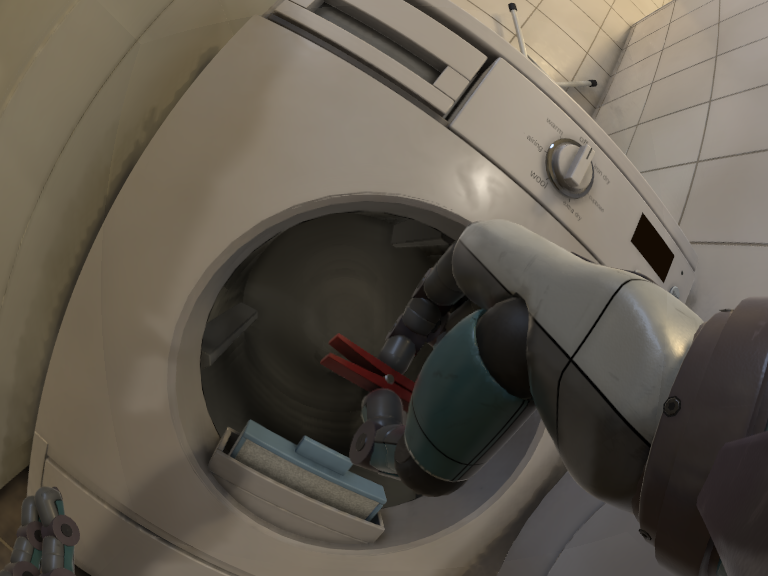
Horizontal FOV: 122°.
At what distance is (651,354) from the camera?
0.057 metres

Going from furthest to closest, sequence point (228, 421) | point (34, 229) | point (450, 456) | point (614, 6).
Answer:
point (614, 6) → point (228, 421) → point (34, 229) → point (450, 456)

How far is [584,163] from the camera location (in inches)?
11.36

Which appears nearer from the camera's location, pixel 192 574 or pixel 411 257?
pixel 192 574

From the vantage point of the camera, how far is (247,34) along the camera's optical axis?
0.253 m

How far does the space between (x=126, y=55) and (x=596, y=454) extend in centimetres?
38.9

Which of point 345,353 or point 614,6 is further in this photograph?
point 614,6

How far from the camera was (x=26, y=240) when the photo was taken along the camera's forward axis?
21.4cm

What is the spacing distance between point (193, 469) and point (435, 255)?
0.568 metres

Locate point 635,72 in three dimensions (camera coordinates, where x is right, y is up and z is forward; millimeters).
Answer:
(841, 721, 844)

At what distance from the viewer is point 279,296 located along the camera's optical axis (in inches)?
29.00

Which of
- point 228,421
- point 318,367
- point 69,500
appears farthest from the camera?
point 318,367

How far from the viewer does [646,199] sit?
0.336 metres

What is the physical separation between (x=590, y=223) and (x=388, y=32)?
272 mm

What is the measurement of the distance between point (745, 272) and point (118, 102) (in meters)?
0.767

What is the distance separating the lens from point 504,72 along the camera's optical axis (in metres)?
0.291

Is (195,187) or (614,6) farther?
(614,6)

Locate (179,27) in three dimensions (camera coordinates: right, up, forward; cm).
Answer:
(-19.9, 25.3, 24.6)

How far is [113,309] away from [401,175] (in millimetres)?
280

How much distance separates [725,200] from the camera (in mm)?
390

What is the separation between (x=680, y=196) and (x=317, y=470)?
29.00 inches

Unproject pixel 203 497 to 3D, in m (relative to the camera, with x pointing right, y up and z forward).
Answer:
(-0.179, -0.208, 0.284)

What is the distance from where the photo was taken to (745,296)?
12.00 inches
